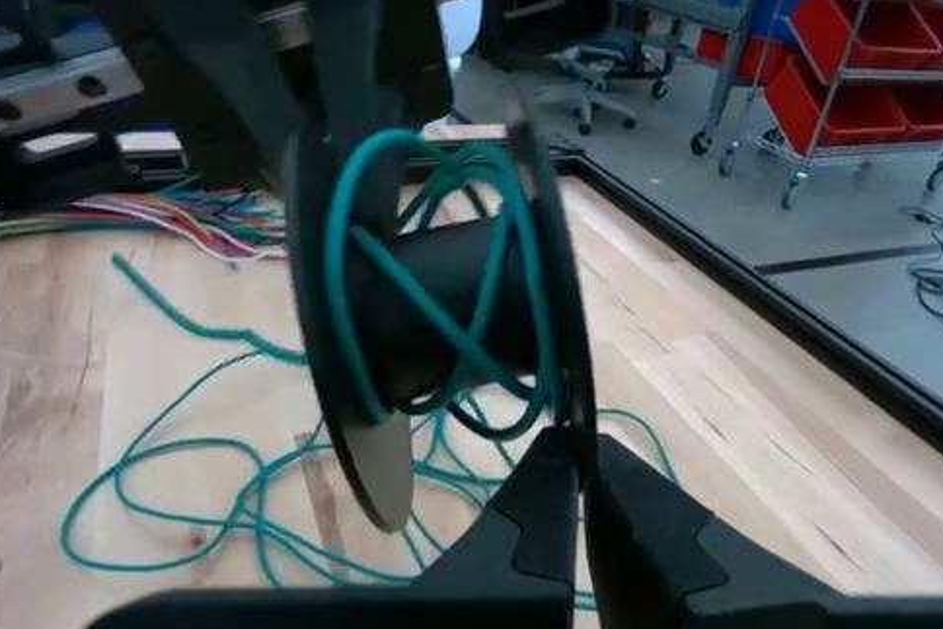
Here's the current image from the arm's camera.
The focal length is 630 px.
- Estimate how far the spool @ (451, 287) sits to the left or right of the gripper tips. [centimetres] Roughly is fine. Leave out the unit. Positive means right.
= -2
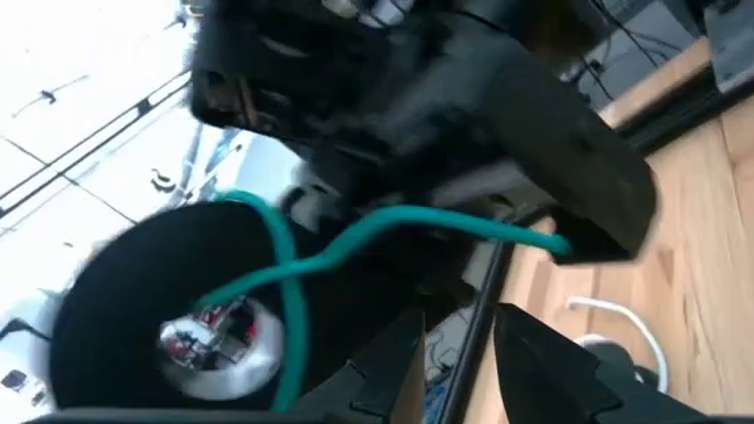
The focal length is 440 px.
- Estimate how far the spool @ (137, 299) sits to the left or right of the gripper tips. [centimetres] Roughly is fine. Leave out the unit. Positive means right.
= -7
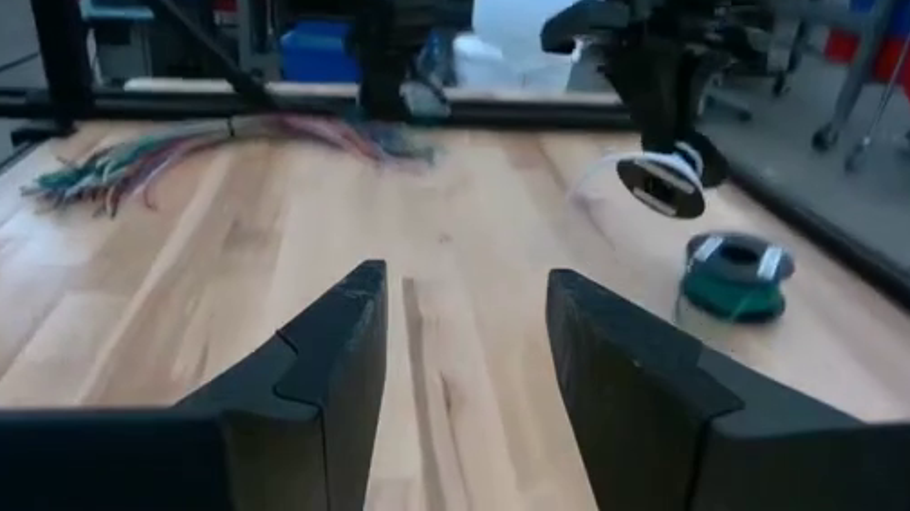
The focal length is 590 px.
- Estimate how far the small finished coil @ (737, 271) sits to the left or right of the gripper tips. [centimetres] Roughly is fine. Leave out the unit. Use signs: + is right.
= 20
